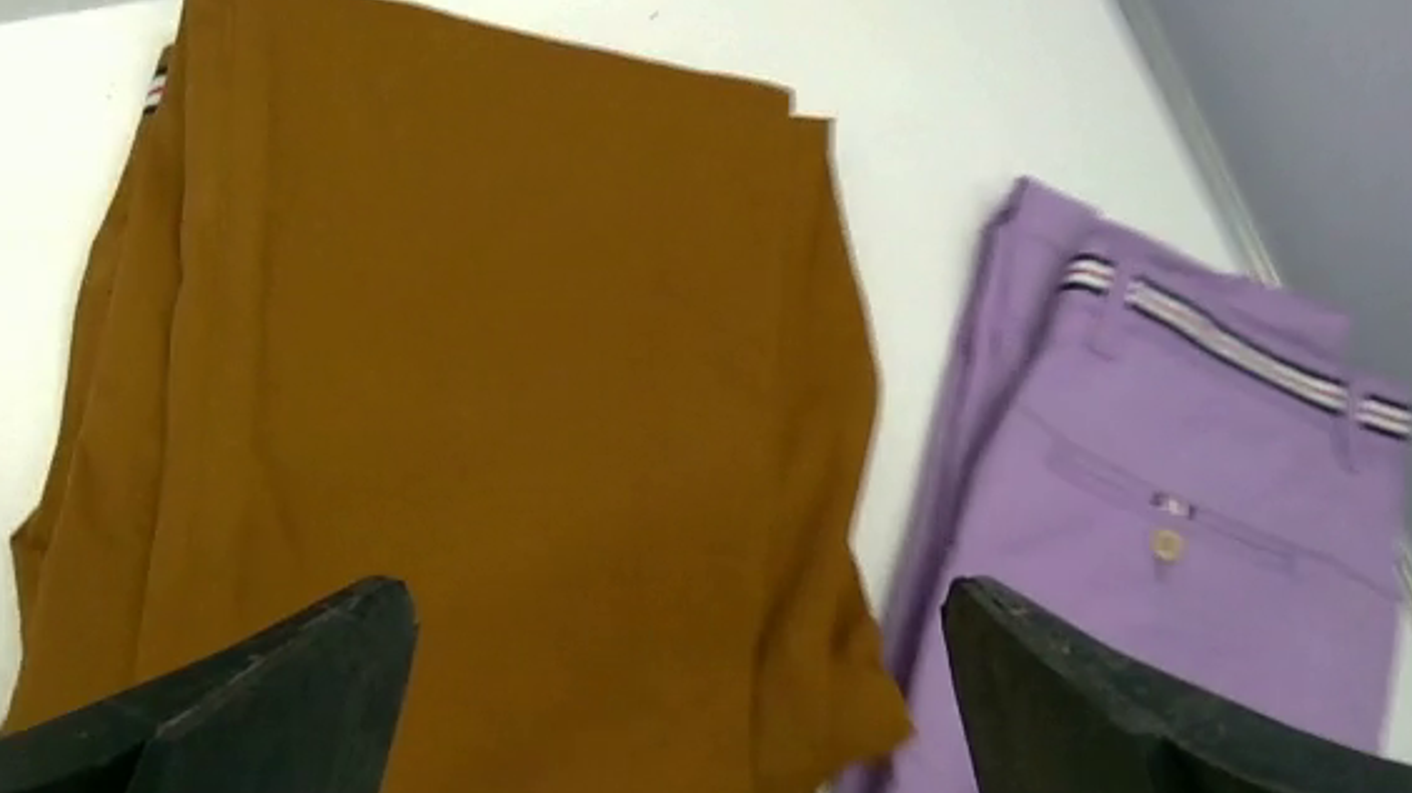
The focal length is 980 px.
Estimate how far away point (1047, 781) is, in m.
0.107
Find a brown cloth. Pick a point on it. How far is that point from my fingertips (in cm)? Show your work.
Where the fingertips would meet: at (677, 591), depth ≈ 14.9 cm
Brown cloth: at (461, 424), depth ≈ 34.8 cm
Ahead = object depth - fingertip depth = 34.8 - 14.9 = 19.9 cm
Right of the fingertips ≈ -8.4 cm
Down from the fingertips ≈ -3.8 cm
Straight-line distance = √(ahead² + right² + down²) = √(19.9² + (-8.4)² + (-3.8)²) = 21.9 cm
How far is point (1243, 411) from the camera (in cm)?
49.7
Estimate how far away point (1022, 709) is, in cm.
11.5
